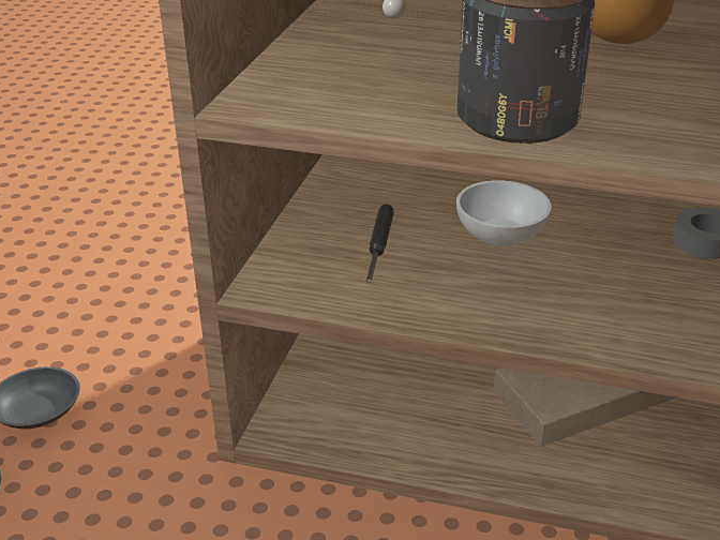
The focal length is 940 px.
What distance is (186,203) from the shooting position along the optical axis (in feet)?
2.282

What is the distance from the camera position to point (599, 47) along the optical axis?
76.5 centimetres

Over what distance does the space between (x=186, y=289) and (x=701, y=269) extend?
0.561 m

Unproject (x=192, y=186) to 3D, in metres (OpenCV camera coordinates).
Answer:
(-0.121, -0.060, 0.686)

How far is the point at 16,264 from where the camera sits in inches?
43.74

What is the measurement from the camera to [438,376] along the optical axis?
0.910m

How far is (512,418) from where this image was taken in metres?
0.860

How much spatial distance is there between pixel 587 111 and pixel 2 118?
1057 mm

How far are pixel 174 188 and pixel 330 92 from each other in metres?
0.614

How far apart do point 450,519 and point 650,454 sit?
0.191 meters

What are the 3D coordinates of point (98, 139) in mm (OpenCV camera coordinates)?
(-379, -189, 1381)

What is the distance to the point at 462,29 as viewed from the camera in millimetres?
610

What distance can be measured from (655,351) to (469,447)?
211 millimetres

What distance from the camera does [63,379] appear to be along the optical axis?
91.7 cm

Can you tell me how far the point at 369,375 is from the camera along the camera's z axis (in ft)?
2.996

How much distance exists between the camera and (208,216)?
702 millimetres

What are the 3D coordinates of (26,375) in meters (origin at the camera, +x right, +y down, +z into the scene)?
(-0.320, 0.101, 0.918)

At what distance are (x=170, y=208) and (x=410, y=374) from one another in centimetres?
45.7
